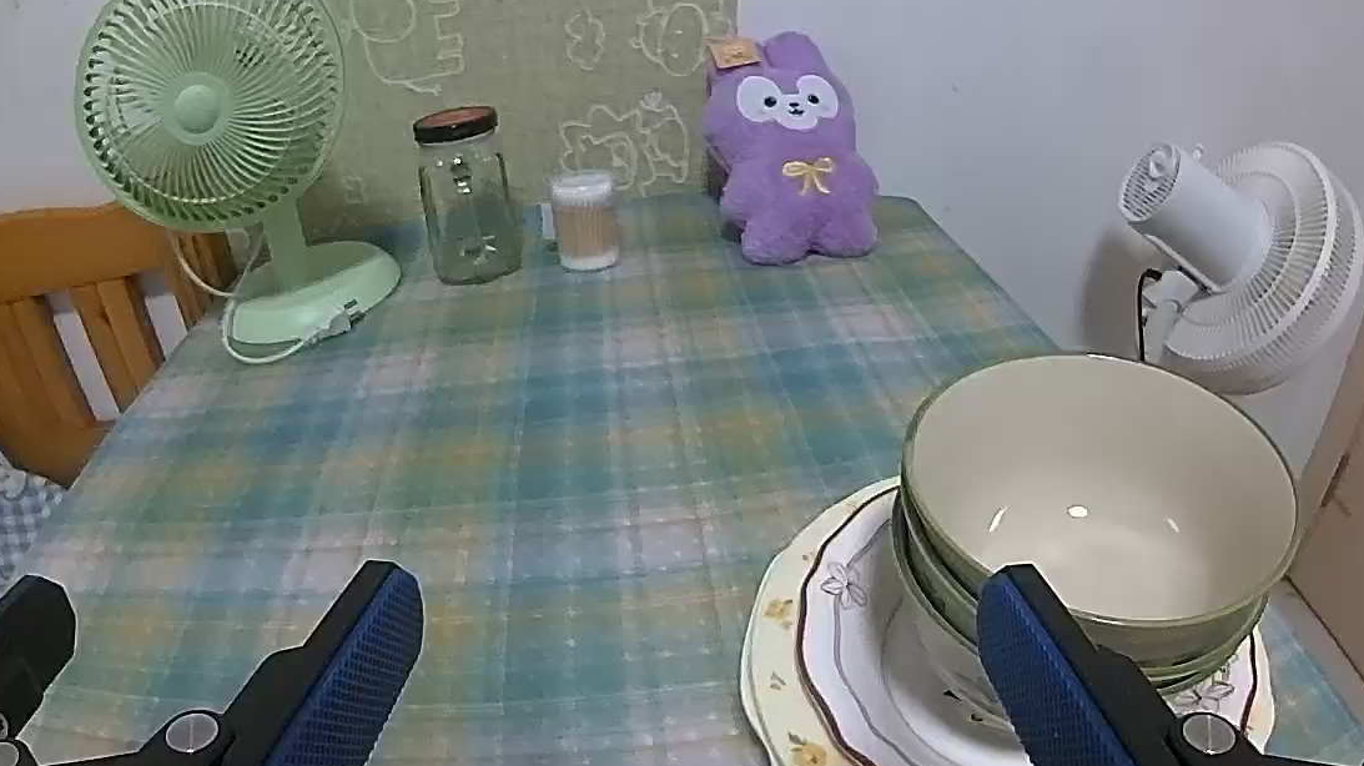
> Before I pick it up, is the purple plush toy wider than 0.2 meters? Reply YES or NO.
NO
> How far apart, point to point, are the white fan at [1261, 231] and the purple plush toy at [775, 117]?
The estimated distance from the purple plush toy at [775, 117] to the white fan at [1261, 231] is 0.516 meters.
